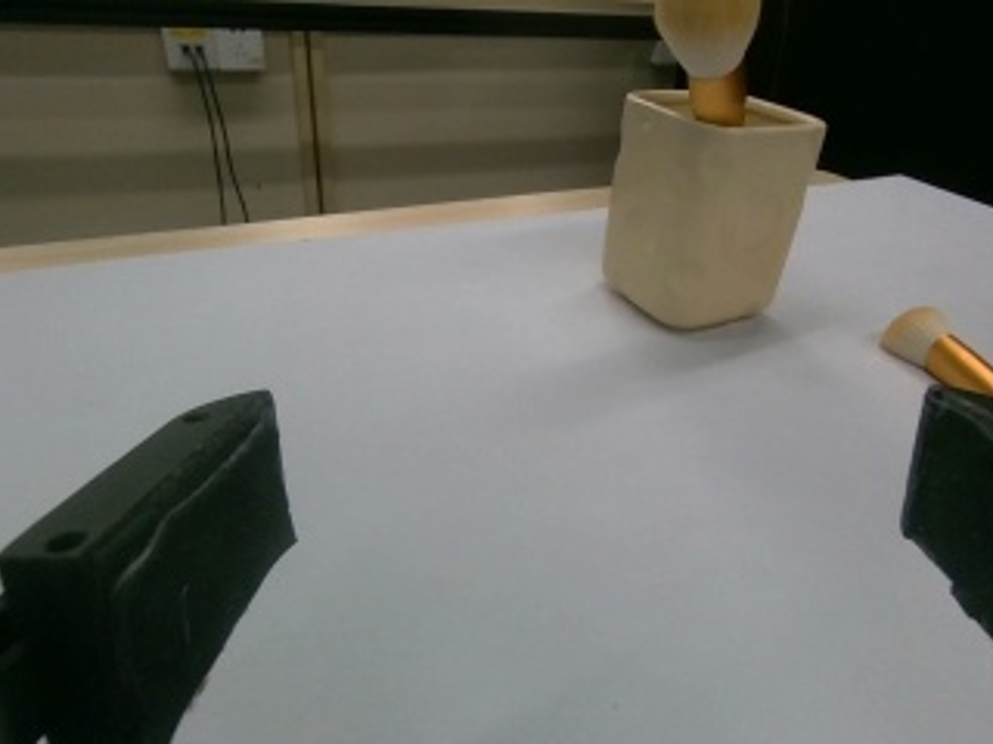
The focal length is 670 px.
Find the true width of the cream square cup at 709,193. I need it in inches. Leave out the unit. 3.7
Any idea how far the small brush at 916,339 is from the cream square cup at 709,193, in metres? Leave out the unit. 0.139
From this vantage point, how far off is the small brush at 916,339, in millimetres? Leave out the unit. 348
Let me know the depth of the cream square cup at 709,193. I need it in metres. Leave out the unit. 0.316
